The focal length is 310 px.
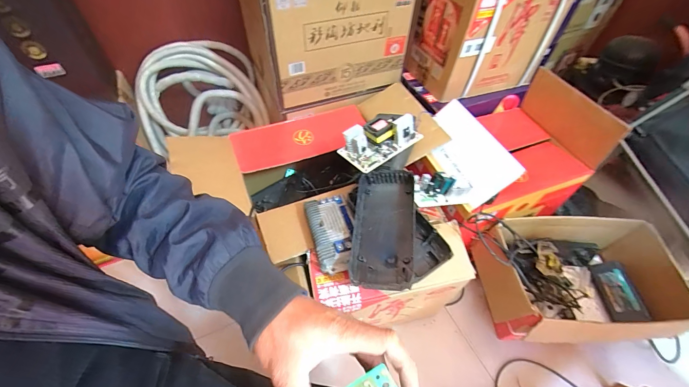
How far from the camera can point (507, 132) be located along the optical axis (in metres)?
0.893

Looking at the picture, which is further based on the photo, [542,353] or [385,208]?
[542,353]

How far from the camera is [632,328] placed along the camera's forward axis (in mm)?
626

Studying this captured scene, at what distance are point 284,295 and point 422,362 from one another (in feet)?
2.103

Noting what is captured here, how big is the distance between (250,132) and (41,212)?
24.45 inches

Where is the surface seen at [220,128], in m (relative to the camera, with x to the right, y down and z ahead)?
(-0.484, -0.252, 1.187)

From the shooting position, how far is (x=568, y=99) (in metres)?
0.693

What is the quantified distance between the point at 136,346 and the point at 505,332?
760 millimetres

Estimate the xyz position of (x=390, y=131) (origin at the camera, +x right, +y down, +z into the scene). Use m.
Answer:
(0.100, -0.137, 0.673)

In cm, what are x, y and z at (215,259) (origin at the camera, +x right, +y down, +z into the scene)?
(-12.2, 6.2, 28.8)

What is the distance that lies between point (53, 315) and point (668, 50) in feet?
4.978

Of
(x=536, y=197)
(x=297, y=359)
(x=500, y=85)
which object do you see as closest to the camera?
(x=297, y=359)

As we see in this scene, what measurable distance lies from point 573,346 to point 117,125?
1.018m

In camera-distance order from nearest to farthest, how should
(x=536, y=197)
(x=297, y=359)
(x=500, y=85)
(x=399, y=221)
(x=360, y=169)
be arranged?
(x=297, y=359), (x=399, y=221), (x=360, y=169), (x=536, y=197), (x=500, y=85)

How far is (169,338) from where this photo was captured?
42.4 centimetres

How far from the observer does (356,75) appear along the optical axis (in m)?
0.855

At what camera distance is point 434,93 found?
2.862ft

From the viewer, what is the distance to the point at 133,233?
0.305 metres

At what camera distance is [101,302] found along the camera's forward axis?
0.285 metres

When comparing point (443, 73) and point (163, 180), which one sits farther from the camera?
point (443, 73)

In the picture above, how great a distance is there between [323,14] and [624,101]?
1.036 meters

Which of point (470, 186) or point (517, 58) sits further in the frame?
point (517, 58)

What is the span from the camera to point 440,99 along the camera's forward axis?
873mm
